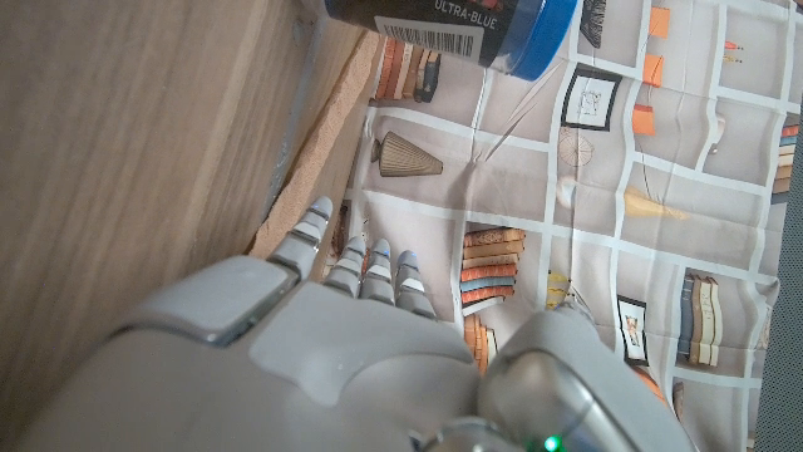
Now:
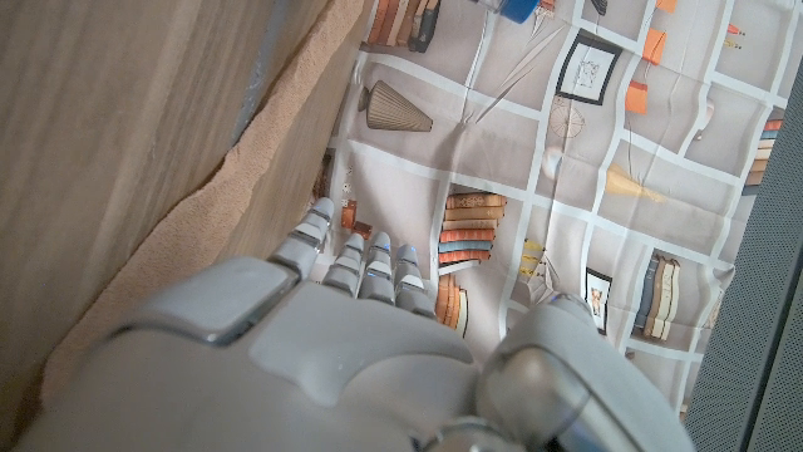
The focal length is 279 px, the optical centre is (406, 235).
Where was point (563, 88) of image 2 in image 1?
[568, 119]
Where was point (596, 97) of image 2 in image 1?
[602, 124]
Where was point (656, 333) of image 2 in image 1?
[704, 359]
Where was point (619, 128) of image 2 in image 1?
[630, 151]
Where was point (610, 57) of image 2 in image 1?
[611, 85]
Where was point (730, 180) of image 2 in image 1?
[756, 189]
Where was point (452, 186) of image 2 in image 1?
[468, 224]
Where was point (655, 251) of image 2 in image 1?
[688, 271]
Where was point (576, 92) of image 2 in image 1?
[581, 121]
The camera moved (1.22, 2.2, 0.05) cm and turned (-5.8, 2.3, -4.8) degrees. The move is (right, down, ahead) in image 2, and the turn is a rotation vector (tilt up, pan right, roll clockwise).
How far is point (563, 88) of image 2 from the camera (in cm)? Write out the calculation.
In image 1: (568, 119)
Lens distortion: small, but non-square pixels can throw off triangulation
Depth ~ 53.5 cm
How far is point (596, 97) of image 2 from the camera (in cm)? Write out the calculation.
In image 1: (602, 124)
Lens distortion: small, but non-square pixels can throw off triangulation
Depth ~ 53.9 cm
